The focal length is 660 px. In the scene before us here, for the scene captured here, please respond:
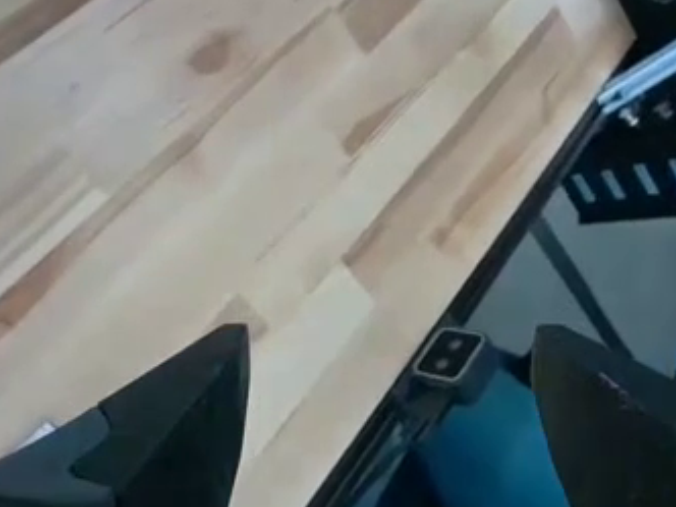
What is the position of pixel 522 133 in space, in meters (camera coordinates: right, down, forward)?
(0.159, -0.104, 0.568)

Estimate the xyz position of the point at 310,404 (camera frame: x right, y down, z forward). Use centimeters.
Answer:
(-1.8, 10.0, 44.2)

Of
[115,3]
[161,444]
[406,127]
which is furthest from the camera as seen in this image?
[406,127]

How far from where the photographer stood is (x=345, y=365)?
18.07 inches

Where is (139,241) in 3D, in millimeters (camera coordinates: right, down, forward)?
(-115, -7, 382)

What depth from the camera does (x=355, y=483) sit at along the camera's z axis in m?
0.459

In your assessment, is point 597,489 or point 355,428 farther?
point 355,428

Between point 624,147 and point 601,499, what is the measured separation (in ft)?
2.526

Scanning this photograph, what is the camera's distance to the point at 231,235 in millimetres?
414

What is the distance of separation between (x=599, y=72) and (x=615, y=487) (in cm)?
63.0

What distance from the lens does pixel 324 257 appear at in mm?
452

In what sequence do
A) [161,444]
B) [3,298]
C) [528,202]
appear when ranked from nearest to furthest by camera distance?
[161,444] < [3,298] < [528,202]

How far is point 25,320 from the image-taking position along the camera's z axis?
347 mm

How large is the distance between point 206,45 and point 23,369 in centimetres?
21.7

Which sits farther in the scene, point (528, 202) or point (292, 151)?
point (528, 202)

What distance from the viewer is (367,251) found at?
47.2 centimetres

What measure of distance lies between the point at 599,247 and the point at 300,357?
5.988 ft

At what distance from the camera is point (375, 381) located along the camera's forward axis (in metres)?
0.472

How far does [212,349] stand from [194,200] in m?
0.318

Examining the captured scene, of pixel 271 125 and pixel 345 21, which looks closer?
pixel 271 125

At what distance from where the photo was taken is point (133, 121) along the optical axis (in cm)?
38.1

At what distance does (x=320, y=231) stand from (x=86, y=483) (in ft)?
1.293

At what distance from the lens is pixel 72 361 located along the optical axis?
35.9cm
